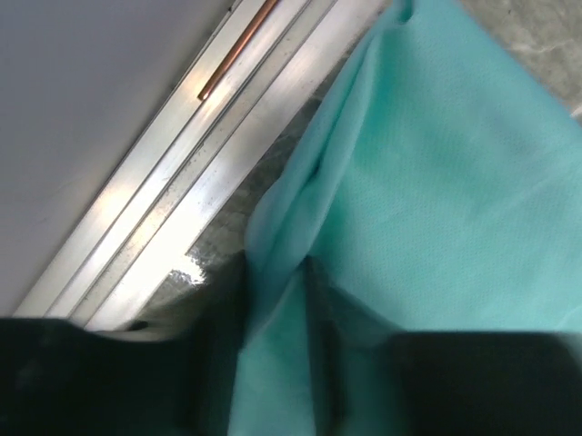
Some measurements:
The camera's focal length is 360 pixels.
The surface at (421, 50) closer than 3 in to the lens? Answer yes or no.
no
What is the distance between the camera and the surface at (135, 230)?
Approximately 6.3 in.
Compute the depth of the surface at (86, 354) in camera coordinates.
Estimated at 1.5 in.
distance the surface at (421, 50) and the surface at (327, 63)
I get 1.5 in.
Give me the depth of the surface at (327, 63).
5.8 in or so.
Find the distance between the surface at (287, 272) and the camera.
About 5.8 in from the camera.
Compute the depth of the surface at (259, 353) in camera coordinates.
The surface at (259, 353) sits about 6.1 in away.
